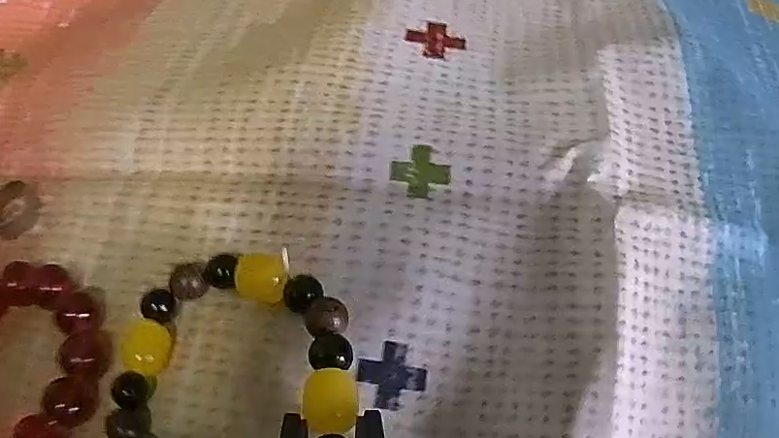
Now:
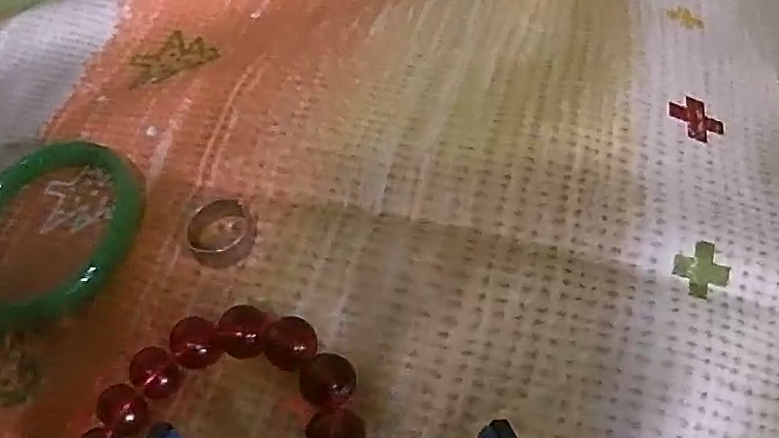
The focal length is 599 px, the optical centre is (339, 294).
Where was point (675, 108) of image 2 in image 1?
[412, 33]
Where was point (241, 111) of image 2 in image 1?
[36, 109]
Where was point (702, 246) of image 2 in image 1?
[419, 149]
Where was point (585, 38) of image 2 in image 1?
out of view
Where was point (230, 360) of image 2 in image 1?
[14, 310]
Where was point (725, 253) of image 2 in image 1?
[443, 152]
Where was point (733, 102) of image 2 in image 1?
[484, 18]
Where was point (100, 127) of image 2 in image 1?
out of view
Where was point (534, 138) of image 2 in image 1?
[259, 83]
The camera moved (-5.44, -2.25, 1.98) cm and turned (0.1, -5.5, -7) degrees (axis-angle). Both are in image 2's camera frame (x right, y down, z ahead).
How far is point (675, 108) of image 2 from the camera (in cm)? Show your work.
Match in image 1: (412, 33)
Lens distortion: too large to triangulate
Depth by eye ≈ 16.3 cm
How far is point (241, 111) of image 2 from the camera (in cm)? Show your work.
Match in image 1: (36, 109)
Lens distortion: too large to triangulate
Depth by eye ≈ 19.1 cm
